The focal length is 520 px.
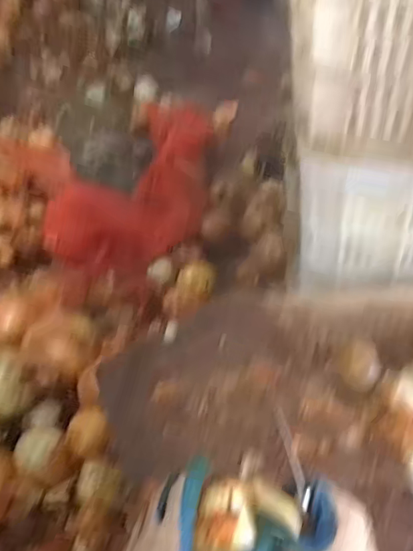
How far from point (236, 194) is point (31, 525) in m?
0.719

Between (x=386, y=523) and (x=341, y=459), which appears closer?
(x=386, y=523)

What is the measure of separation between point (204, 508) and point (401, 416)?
0.921ft

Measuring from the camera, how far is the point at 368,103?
539 millimetres

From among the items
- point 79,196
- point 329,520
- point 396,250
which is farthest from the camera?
point 79,196

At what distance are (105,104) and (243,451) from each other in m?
1.216

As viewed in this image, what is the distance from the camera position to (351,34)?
1.598 feet

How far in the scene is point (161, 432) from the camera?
0.564 m

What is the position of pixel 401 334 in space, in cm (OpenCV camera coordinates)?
(26.8, 8.2, 66.6)

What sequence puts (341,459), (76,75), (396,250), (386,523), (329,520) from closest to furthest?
1. (329,520)
2. (386,523)
3. (341,459)
4. (396,250)
5. (76,75)

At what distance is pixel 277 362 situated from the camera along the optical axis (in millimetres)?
591

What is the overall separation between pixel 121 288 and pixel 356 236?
0.484m

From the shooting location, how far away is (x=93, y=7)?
179.6 centimetres

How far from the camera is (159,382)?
0.601 metres

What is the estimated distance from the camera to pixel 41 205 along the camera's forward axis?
115.2 cm

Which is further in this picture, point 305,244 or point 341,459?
point 305,244

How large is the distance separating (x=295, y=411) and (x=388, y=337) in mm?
210

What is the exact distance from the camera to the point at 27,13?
1790 millimetres

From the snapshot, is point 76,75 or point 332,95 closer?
point 332,95

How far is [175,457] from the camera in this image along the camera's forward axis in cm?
54.7

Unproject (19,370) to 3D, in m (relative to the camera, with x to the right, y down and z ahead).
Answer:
(-0.258, 0.140, 0.790)

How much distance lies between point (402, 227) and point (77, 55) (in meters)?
1.323

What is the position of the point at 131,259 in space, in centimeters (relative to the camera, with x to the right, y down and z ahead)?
(-13.5, -2.5, 104.7)
